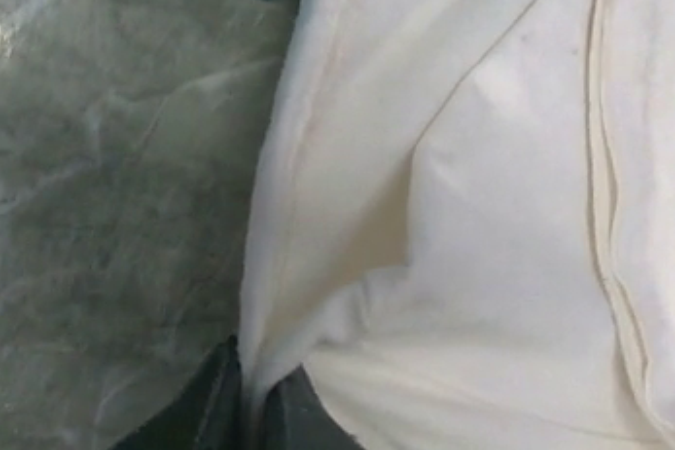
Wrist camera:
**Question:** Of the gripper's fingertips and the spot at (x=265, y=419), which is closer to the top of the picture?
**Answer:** The gripper's fingertips.

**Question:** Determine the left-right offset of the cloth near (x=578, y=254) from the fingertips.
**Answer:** Right: 0.09 m.

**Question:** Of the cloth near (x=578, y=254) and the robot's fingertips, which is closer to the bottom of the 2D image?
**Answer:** The robot's fingertips.

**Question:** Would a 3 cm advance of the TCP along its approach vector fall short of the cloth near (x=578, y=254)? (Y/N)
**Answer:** Y.

